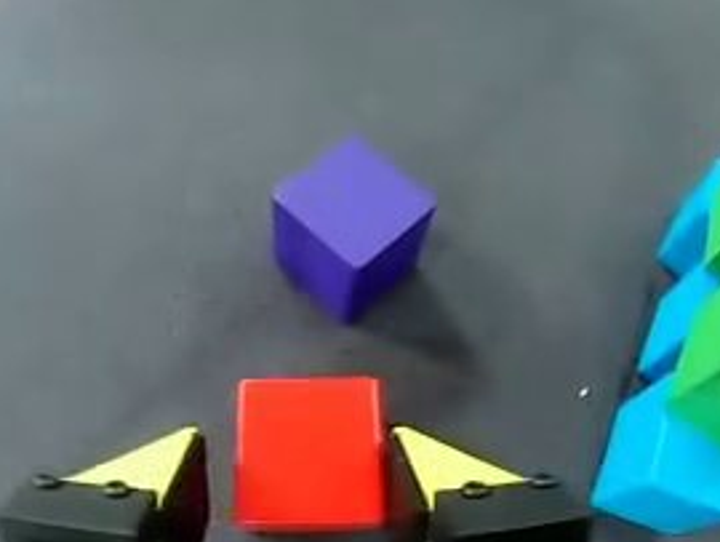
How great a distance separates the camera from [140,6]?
0.716 ft

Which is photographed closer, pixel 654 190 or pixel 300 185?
pixel 300 185

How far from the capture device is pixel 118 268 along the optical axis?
154 mm

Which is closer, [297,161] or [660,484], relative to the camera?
[660,484]

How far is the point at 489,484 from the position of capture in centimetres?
8.3

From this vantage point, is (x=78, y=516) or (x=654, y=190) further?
(x=654, y=190)

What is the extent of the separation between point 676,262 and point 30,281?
20.5 cm

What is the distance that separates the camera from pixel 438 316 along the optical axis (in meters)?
0.16

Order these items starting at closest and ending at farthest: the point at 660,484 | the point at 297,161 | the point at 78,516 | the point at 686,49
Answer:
the point at 78,516, the point at 660,484, the point at 297,161, the point at 686,49

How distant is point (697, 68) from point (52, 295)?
29.6 cm

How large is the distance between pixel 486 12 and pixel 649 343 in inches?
6.43

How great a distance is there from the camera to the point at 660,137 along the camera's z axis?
8.01 inches

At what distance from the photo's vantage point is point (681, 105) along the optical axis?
0.22 m

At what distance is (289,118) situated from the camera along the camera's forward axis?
0.19 m

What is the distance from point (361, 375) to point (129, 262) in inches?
2.91

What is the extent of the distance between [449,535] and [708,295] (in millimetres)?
106

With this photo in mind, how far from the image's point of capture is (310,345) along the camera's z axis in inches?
5.84

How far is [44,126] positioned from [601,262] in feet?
0.66

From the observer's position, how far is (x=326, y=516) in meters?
0.10

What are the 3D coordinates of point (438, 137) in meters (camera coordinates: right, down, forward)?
(0.027, -0.046, 0.190)

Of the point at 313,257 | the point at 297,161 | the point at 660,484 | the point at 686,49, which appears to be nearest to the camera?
the point at 660,484

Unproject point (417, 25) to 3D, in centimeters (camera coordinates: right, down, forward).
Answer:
(2.6, -10.3, 22.2)

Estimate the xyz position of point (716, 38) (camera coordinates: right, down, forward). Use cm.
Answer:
(20.5, -12.6, 25.3)
